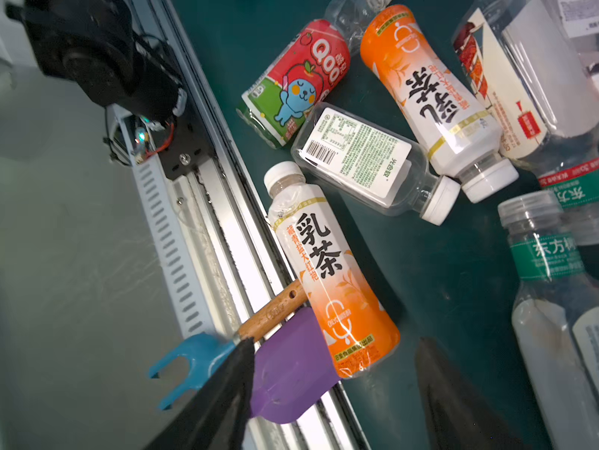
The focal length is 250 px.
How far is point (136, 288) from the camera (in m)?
0.312
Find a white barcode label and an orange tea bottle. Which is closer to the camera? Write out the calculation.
White barcode label: at (352, 150), depth ≈ 24.1 cm
Orange tea bottle: at (362, 335), depth ≈ 19.3 cm
Comparison: 19.3 < 24.1
Closer to the camera: orange tea bottle
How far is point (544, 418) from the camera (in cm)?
20.3
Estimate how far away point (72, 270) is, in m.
0.339
